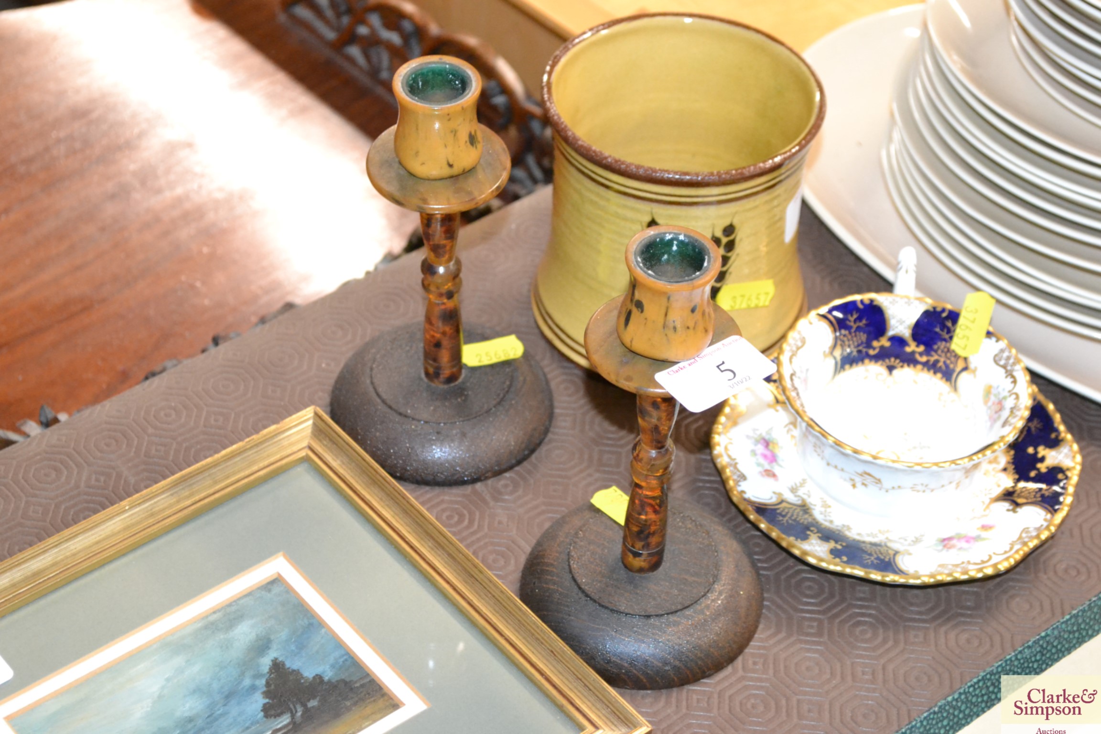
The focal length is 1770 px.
For a two-finger grasp, how wide is the porcelain teacup seen at (896, 403), in millimetres?
98 millimetres

longest dimension the bakelite candle holder seen at (658, 547)
(in millimetres)
163 millimetres

The bakelite candle holder seen at (658, 547) vs the yellow studio pottery vase seen at (674, 162), which is nearer the lens?
the bakelite candle holder

I need the width of the yellow studio pottery vase seen at (674, 162). (in millimetres)
113 millimetres

The porcelain saucer seen at (903, 540), length end to end, in millimetres?
131 millimetres

